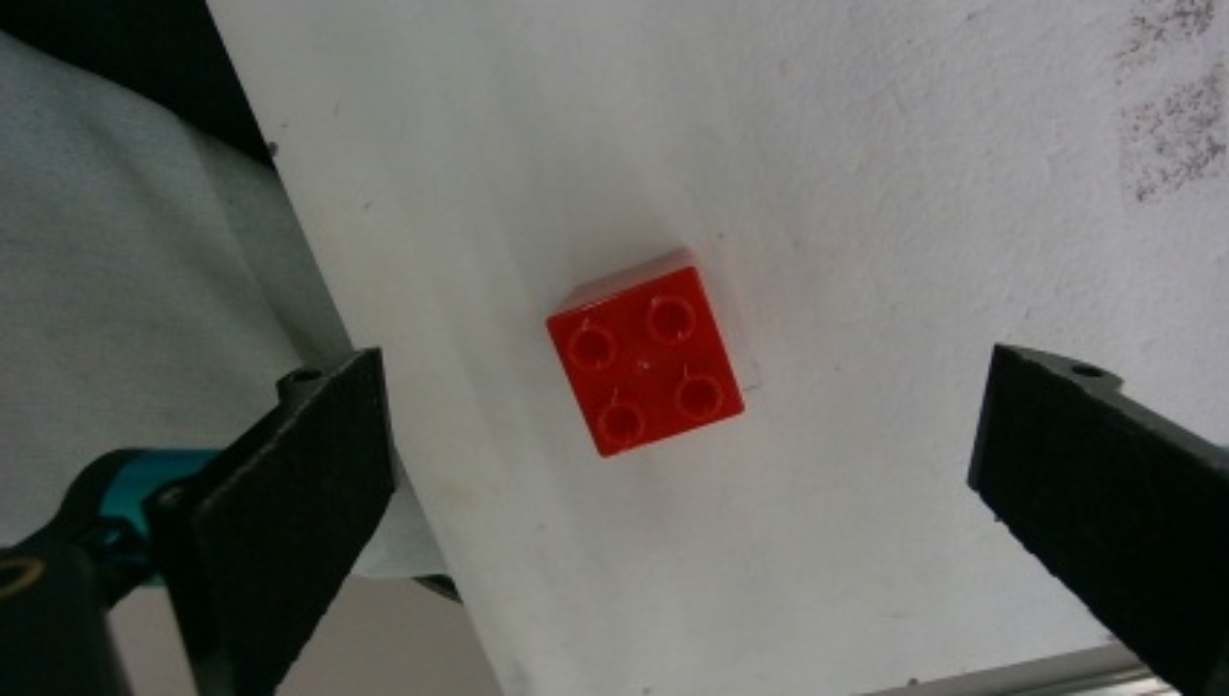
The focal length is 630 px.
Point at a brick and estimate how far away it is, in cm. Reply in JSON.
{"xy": [647, 375], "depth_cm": 12.5}
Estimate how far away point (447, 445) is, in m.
0.171
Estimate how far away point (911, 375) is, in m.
0.161
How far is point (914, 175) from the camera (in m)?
0.150
